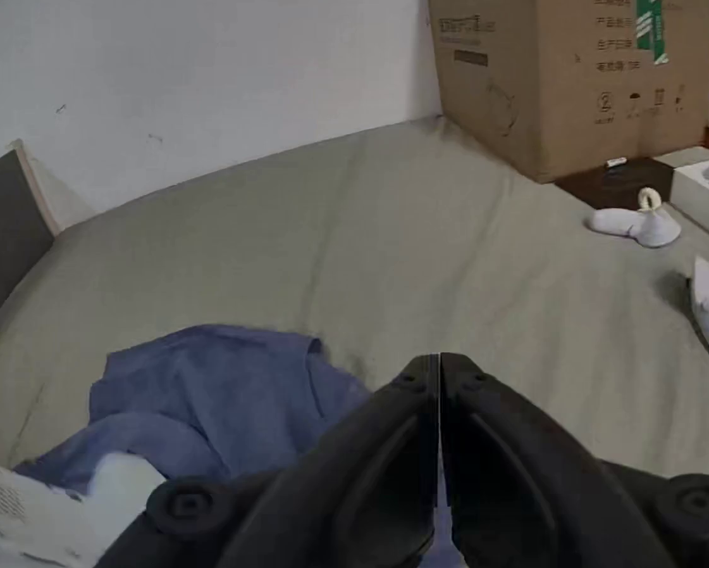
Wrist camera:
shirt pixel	<226, 389>
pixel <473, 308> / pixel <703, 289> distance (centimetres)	26.4
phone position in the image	not in this picture
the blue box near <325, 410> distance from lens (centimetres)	no blue box visible
